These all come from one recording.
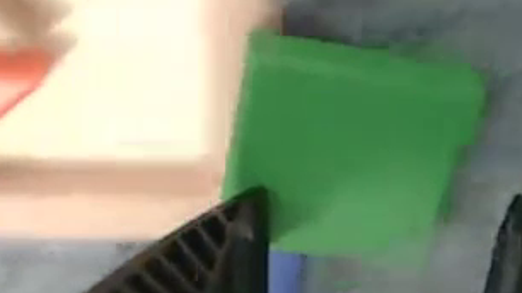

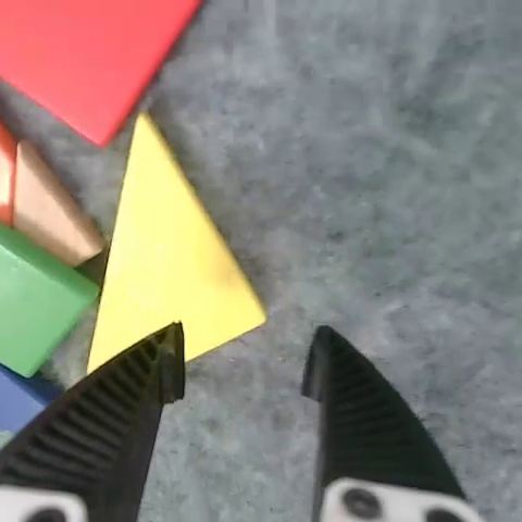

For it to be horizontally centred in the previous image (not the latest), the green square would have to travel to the left.
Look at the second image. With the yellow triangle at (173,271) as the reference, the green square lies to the left in the picture.
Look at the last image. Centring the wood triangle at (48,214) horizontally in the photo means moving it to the right.
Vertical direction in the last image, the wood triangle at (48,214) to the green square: down.
